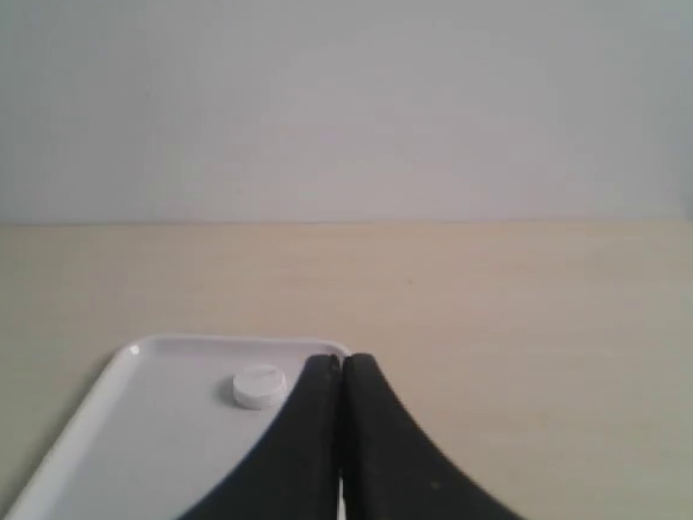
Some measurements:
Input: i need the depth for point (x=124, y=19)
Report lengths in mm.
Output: 597 mm
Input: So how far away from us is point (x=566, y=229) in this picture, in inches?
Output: 28.0 in
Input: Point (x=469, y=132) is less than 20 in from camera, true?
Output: no
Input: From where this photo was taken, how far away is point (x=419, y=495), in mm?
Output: 71 mm
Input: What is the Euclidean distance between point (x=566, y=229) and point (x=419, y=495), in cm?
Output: 69.1 cm
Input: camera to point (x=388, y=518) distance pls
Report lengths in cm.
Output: 6.6 cm
